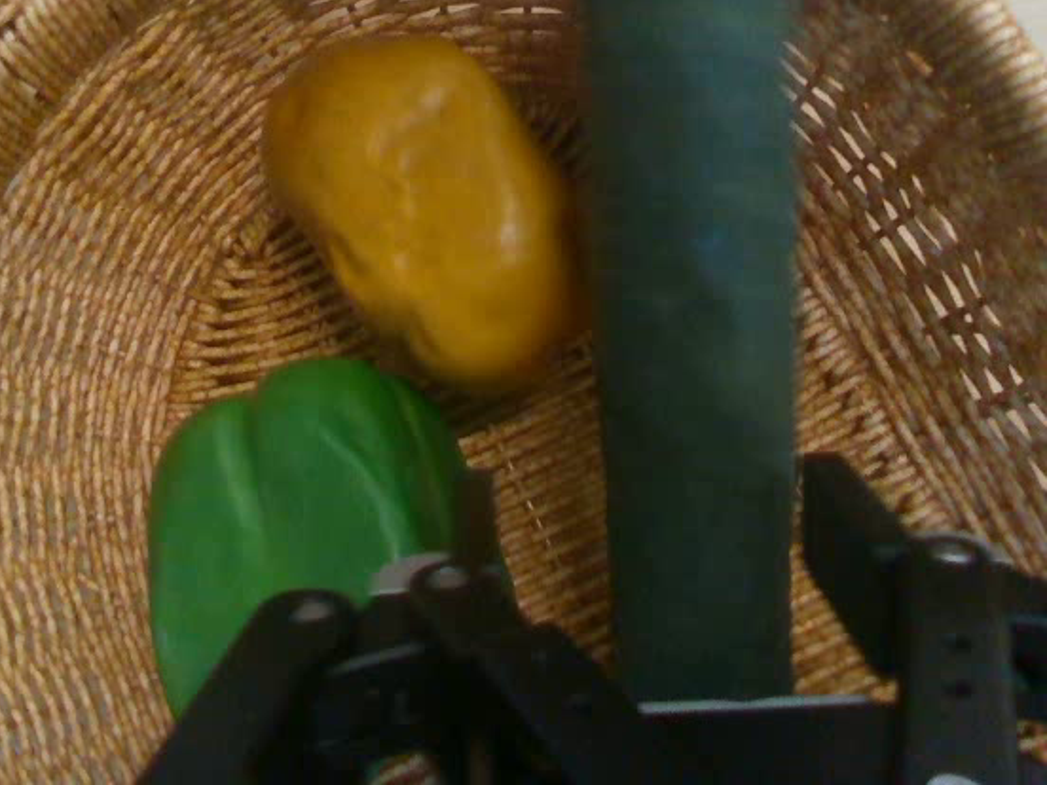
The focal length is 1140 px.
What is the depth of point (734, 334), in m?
0.17
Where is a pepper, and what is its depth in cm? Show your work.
Location: (302, 482)
Endpoints: (150, 586), (437, 412)
Size in the image = sqrt((437 - 150)^2 + (586 - 412)^2) = 336 px
True size: about 6.9 cm
Distance = focal length * true size / size in the image = 1140 * 6.9 / 336 = 23.4 cm
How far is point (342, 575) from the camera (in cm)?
21.5
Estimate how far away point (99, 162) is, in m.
0.27
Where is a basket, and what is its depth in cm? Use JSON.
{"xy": [88, 272], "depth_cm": 27.8}
